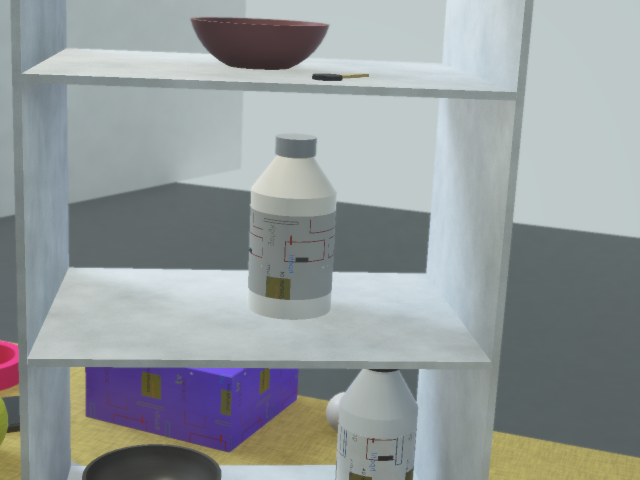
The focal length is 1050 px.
1. Report the depth value at the key at 337,77. Use a full sentence.
Seen from the camera, the key at 337,77 lies at a depth of 0.67 meters.
2. As seen in the photo, which lies farther from the camera: the spot at 2,170 or the bowl at 259,41? Use a full sentence.
Of the spot at 2,170 and the bowl at 259,41, the camera is farther from the spot at 2,170.
3. Check whether the spot at 160,326 lies at a greater depth than the spot at 335,275. Yes or no?
No.
4. What is the range offset of the spot at 121,258 behind the bottle at 377,428? Use a full sentence.
Behind the bottle at 377,428, at a greater camera distance, sits the spot at 121,258, by 3.42 meters.
5. From where this photo was taken, how far away is the spot at 127,245? Use a full sentence.
From the lens, the spot at 127,245 is about 4.40 meters away.
6. In this image, which is closer: the spot at 631,342 or the spot at 544,231? Use a full sentence.
Comparing the spot at 631,342 with the spot at 544,231, the nearer to the camera is the spot at 631,342.
7. Q: distance between the key at 337,77 and the bowl at 259,41? Use a full sentence.
The direct distance between the key at 337,77 and the bowl at 259,41 works out to 0.06 meters.
